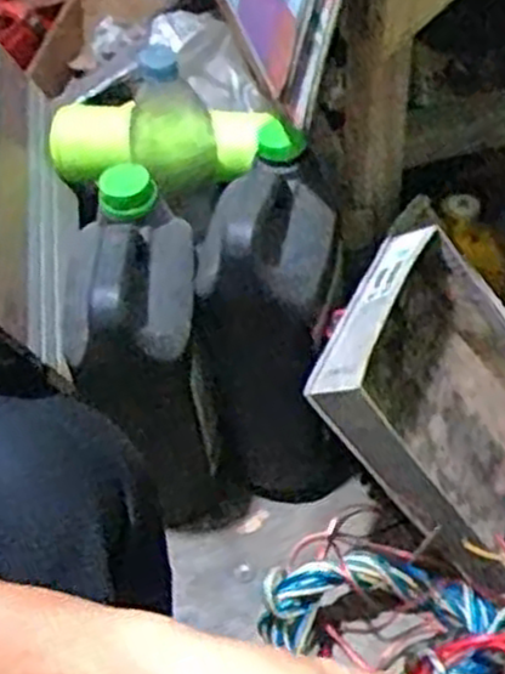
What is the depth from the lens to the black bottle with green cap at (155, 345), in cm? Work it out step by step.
Edges: (108, 168), (187, 529)
Physical span across the line of sight ≈ 35.9 cm
Span in the image = √((187 − 108)² + (529 − 168)²) = 370 px
Focal length ≈ 920 px
Distance from the camera = focal length × physical span ÷ span in the image = 920 × 35.9 ÷ 370 = 89.3 cm
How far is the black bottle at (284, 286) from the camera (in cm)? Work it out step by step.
Edges: (272, 116), (296, 502)
Physical span across the line of sight ≈ 37.7 cm
Span in the image = √((296 − 272)² + (502 − 116)²) = 387 px
Distance from the camera = focal length × physical span ÷ span in the image = 920 × 37.7 ÷ 387 = 89.6 cm
